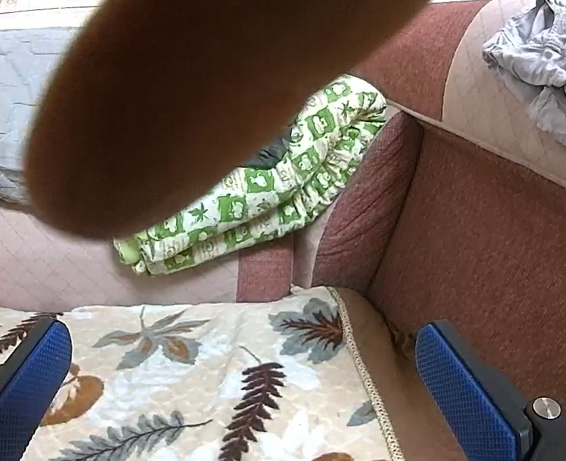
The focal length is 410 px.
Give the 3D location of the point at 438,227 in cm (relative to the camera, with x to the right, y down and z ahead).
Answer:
(24.5, -0.1, 61.7)

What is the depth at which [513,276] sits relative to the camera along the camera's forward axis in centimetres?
45.9

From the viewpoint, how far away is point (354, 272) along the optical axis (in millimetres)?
753

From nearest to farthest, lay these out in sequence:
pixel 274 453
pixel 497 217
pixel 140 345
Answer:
pixel 274 453, pixel 497 217, pixel 140 345

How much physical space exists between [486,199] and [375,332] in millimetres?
273

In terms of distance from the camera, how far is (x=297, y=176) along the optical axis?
2.024ft

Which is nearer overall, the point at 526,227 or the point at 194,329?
the point at 526,227

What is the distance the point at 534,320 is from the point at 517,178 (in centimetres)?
16.6

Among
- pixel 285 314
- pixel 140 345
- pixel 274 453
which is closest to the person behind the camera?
pixel 274 453

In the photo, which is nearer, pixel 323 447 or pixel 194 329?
pixel 323 447

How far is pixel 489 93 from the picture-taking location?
43.0 centimetres

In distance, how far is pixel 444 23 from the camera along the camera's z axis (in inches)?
21.46

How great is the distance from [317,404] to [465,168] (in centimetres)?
38.6

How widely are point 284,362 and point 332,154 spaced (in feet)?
1.07

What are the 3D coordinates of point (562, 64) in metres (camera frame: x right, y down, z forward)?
(0.261, -0.143, 0.290)

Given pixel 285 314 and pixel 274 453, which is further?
pixel 285 314

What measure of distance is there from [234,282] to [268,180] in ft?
0.63

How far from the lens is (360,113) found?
620 millimetres

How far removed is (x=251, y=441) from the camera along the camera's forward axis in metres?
0.43

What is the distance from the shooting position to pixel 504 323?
459mm

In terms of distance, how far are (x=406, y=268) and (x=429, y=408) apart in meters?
0.26

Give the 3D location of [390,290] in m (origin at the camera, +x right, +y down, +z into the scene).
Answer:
(0.192, 0.109, 0.716)

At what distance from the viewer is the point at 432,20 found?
57.9 cm
